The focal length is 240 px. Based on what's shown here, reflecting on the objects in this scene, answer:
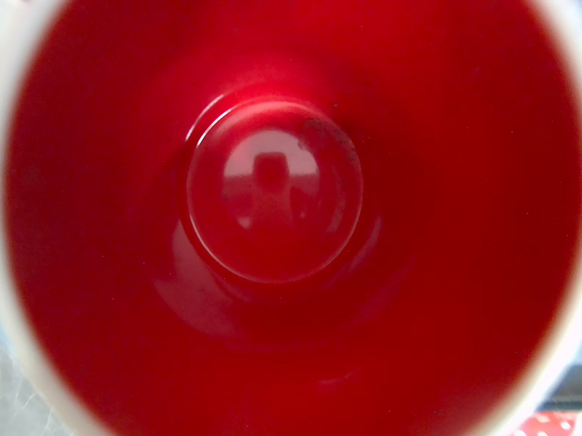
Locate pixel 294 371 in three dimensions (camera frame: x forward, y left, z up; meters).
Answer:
(0.075, -0.001, -0.043)

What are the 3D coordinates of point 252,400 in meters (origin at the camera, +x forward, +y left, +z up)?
(0.065, 0.011, -0.046)

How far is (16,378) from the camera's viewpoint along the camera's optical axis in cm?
16.4

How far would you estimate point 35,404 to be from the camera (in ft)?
0.54

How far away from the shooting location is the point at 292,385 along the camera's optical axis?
0.237 feet

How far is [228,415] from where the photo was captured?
6.1cm

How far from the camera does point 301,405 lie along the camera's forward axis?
6.6cm

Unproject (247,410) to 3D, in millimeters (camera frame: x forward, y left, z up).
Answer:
(62, 11, -46)

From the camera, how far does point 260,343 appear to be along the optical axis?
0.09 meters

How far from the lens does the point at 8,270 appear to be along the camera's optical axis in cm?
4.0

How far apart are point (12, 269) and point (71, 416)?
2.8cm

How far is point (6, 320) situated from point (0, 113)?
0.117 feet

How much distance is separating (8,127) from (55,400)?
4.8 cm

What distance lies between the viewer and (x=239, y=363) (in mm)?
76

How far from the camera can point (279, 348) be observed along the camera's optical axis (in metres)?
0.09
